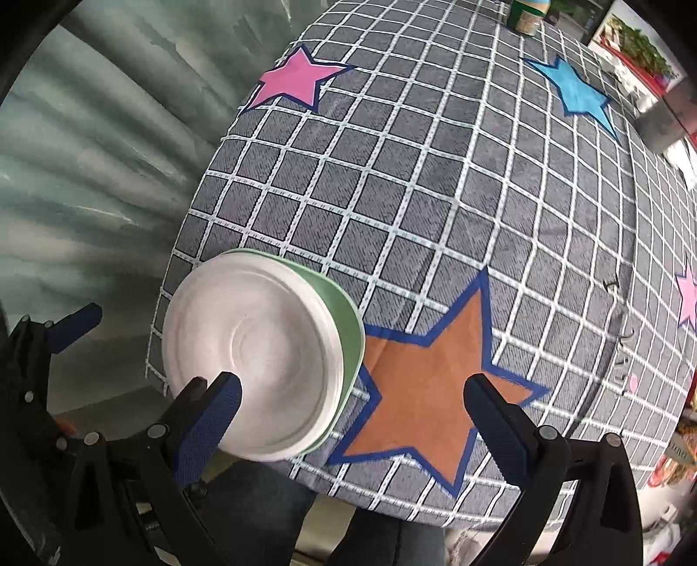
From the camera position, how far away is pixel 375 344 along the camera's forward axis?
0.217 m

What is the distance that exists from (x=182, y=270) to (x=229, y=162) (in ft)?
0.430

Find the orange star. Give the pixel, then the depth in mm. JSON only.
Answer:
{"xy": [427, 382], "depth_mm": 209}

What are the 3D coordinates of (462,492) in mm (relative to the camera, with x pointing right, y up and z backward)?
(113, -198, -196)

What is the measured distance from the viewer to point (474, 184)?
205 mm

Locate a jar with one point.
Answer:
(529, 14)

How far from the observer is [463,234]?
0.679 feet

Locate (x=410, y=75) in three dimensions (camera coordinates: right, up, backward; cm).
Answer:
(6.8, 24.4, -22.0)

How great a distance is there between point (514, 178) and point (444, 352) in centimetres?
17.4

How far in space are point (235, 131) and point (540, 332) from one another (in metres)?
0.384

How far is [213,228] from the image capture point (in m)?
0.251

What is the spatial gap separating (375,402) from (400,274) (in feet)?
0.360

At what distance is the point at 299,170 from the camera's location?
23.6cm

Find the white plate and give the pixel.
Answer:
(254,348)

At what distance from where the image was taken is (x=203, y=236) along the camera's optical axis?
0.253 m

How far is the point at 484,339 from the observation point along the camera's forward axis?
20.2cm

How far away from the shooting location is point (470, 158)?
207 millimetres
